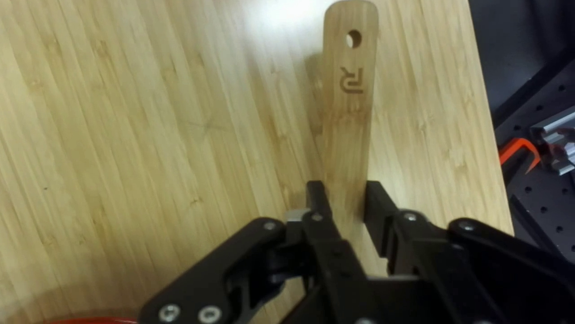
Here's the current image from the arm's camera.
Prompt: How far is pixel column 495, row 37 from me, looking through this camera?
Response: I'd say 0.289 meters.

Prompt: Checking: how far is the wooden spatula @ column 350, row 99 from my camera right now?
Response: Its depth is about 0.142 meters.

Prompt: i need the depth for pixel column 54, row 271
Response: Maybe 0.193 meters.

